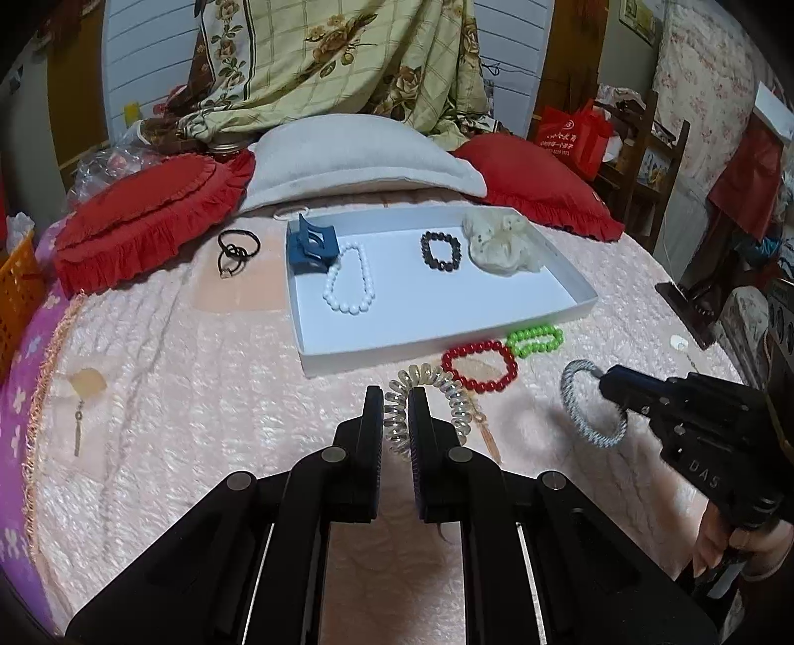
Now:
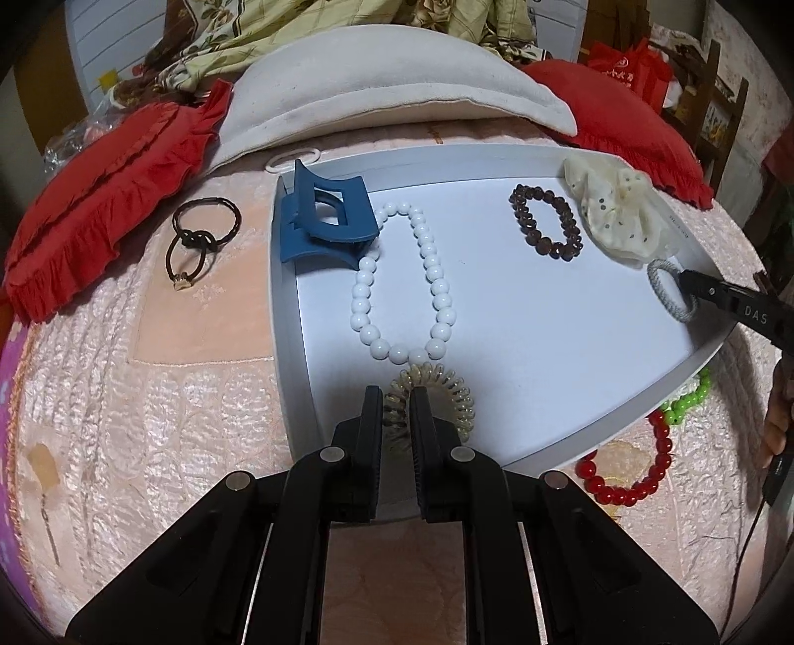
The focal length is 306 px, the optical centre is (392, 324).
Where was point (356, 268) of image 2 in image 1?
[327, 272]
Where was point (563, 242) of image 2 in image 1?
[448, 261]
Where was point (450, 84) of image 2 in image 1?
[393, 167]
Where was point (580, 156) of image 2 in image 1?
[477, 210]
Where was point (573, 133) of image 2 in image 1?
[483, 194]
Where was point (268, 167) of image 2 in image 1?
[275, 216]
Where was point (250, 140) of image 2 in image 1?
[267, 196]
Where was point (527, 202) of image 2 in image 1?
[430, 241]
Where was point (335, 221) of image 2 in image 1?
[318, 247]
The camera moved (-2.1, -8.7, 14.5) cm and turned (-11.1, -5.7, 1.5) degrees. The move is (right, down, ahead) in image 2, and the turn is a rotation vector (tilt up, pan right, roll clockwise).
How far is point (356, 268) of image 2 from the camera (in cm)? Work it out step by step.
In image 1: (327, 272)
Lens distortion: small
Corrected for the turn = (327, 272) rotated by (11.1, 5.7, -1.5) degrees = (354, 211)
Shift in y = 211 - 268 = -57 px
Pixels from centre = 211 - 324 = -113 px
Depth = (focal length × move down - pixels from centre × move ahead) / shift = (306 × (-8.7) - (-113) × 14.5) / (-57) = (-2662.2 - (-1638.5)) / (-57) = -1023.7 / (-57) = 18.0 cm
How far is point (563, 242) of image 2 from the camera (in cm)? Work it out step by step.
In image 1: (448, 261)
Lens distortion: too large to triangulate
Depth ≈ 19.0 cm
